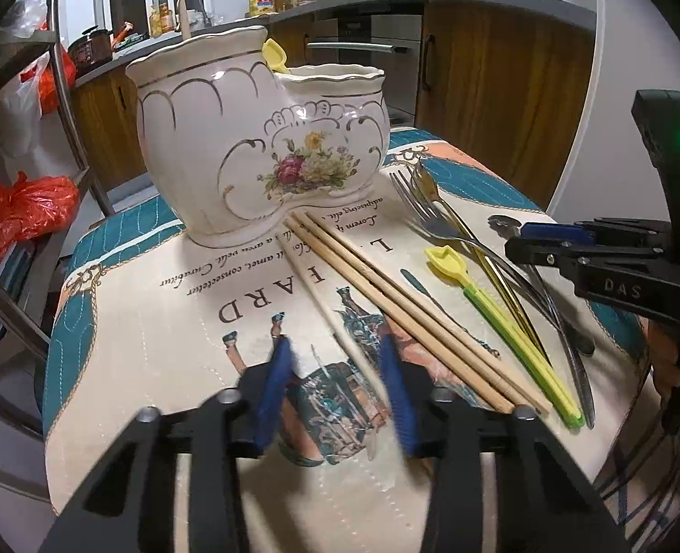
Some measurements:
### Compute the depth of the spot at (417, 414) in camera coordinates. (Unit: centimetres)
roughly 7 cm

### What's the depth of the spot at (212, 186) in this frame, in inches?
roughly 5 in

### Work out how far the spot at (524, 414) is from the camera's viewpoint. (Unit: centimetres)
roughly 6 cm

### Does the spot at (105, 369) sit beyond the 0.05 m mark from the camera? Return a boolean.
true

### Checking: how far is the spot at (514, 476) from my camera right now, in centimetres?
roughly 5 cm

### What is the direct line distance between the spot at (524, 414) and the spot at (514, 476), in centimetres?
roughly 2 cm

